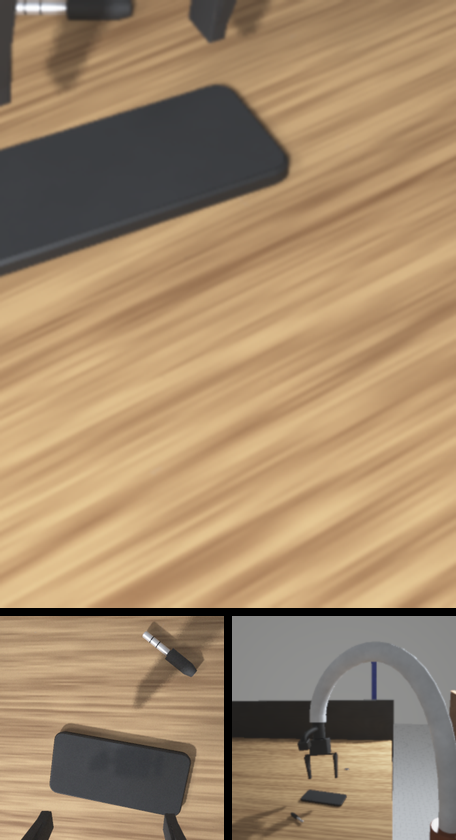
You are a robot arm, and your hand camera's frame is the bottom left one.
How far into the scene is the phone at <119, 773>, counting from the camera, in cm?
roughly 19.5 cm

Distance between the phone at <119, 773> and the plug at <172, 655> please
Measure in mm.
roughly 123 mm

